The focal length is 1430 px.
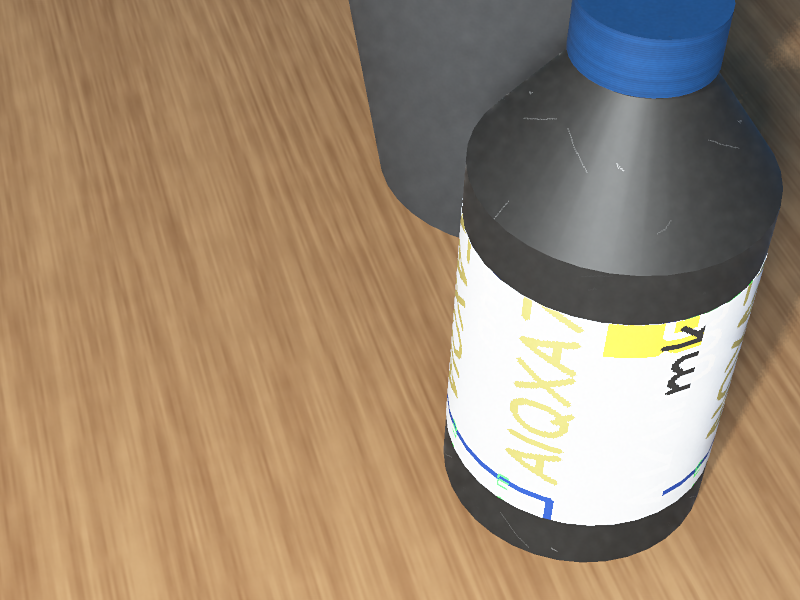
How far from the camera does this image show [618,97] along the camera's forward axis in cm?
26.9

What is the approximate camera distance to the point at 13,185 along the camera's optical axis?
431mm

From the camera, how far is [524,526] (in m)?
0.336

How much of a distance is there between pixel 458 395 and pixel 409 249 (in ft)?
0.305

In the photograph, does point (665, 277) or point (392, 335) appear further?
point (392, 335)

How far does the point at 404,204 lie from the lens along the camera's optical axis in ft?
1.406

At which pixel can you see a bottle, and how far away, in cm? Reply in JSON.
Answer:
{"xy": [605, 282], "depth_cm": 27.5}

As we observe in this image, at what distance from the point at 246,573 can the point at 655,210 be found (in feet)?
0.439

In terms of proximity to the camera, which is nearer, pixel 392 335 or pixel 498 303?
pixel 498 303

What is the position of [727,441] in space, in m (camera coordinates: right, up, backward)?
(0.084, -0.036, -0.368)

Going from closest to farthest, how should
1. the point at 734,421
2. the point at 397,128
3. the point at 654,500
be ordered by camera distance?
the point at 654,500, the point at 734,421, the point at 397,128

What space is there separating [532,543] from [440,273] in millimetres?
98

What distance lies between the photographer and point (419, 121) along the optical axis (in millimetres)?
389

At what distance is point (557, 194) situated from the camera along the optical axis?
10.82 inches

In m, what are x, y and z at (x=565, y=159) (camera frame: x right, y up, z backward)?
(0.032, 0.027, -0.274)

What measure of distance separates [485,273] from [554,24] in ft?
0.267

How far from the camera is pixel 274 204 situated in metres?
0.428

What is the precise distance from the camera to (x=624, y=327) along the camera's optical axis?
0.283 metres
